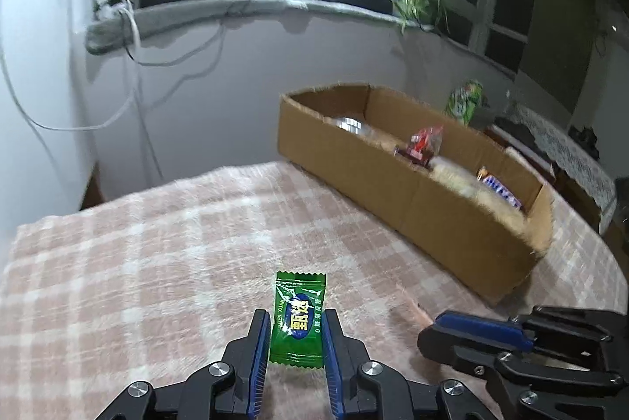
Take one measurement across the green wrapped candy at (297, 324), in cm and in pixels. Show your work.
True span ≈ 4.6 cm
Opposite edges: (295, 367), (301, 273)
Span in pixels = √((301 - 295)² + (367 - 273)²) = 94 px
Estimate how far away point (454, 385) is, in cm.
6.4
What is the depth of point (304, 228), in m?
0.201
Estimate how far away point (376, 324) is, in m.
0.154
